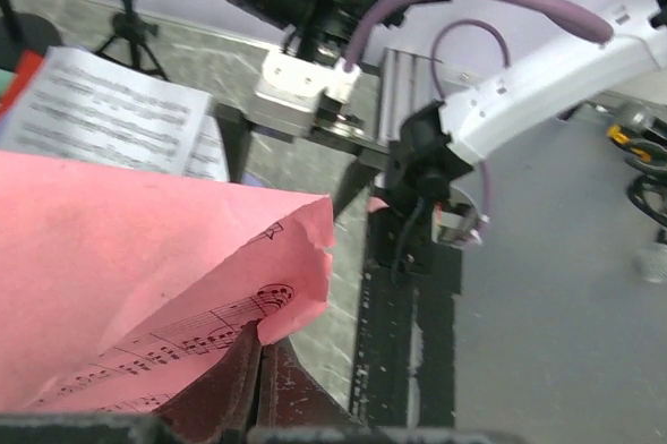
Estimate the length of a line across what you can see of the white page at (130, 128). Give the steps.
True span ≈ 20.4 cm
Edges: (24, 93), (191, 149)
Span in the image = sqrt((191 - 24)^2 + (149 - 93)^2) = 176 px
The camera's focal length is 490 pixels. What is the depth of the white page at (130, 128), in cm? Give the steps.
Depth = focal length * true span / span in the image = 490 * 20.4 / 176 = 56.8 cm
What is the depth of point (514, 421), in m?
0.554
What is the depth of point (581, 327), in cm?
62.3
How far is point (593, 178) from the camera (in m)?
0.736
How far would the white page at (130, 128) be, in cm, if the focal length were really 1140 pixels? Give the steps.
Depth = focal length * true span / span in the image = 1140 * 20.4 / 176 = 132.1 cm
